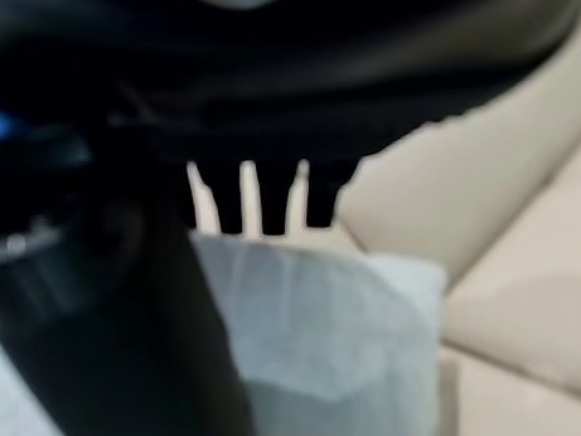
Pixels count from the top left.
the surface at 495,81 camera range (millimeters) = 64
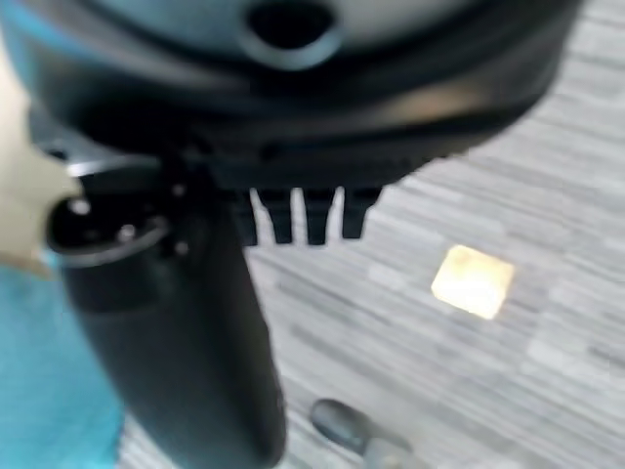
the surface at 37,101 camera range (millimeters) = 50
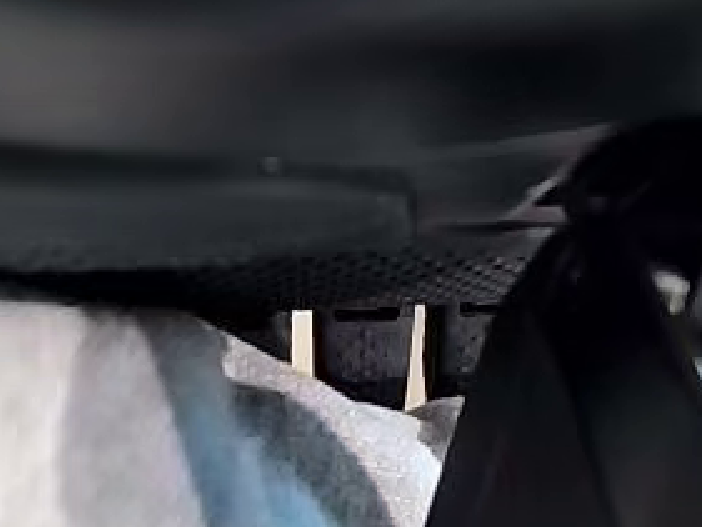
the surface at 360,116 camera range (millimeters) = 63
